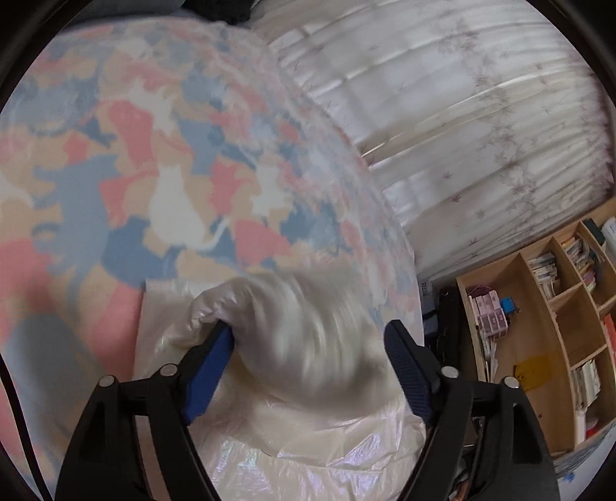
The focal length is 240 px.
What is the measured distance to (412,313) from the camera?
0.827 m

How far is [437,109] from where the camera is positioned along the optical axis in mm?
826

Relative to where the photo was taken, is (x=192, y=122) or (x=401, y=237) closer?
(x=192, y=122)

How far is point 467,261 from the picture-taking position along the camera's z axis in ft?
3.964

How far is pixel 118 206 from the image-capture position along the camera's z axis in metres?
0.180

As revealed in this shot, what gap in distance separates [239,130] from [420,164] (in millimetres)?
1029

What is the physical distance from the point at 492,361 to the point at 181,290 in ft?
4.220

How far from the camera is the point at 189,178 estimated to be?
272 millimetres

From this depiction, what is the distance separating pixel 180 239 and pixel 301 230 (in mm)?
238

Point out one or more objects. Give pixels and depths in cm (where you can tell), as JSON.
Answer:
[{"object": "bed sheet", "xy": [154, 174], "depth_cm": 22.7}, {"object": "shiny cream garment", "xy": [316, 436]}]

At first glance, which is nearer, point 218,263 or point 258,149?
point 218,263

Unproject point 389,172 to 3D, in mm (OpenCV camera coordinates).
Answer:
(439, -476, 1159)

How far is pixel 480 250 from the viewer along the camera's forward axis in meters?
1.156

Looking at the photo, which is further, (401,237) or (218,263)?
(401,237)

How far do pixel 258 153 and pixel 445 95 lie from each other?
0.999m

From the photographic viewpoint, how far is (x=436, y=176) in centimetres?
108.2

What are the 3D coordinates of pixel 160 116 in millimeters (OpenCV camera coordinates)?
(-211, -207, 245)

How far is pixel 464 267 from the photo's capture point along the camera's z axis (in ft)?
4.031
